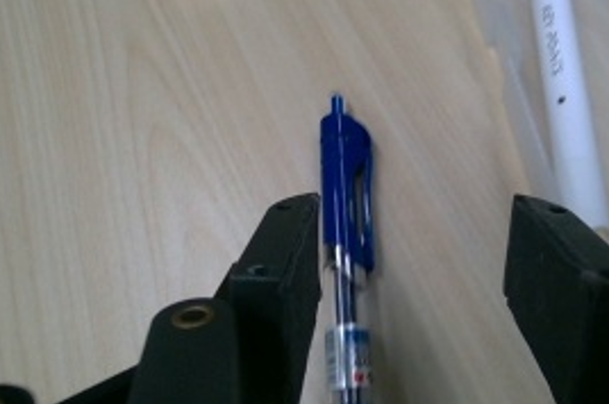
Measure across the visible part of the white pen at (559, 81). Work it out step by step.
True size ≈ 1.1 cm
Opposite edges: (544, 84), (582, 77)
Size in pixels = sqrt((582 - 544)^2 + (84 - 77)^2) = 39 px
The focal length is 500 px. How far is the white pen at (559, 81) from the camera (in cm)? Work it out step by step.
Depth = focal length * true size / size in pixels = 500 * 1.1 / 39 = 14.1 cm
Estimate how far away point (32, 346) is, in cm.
14.2
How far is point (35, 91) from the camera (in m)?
0.183
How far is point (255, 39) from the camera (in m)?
0.184
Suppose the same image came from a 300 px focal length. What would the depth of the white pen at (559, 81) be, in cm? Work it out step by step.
Depth = focal length * true size / size in pixels = 300 * 1.1 / 39 = 8.5 cm
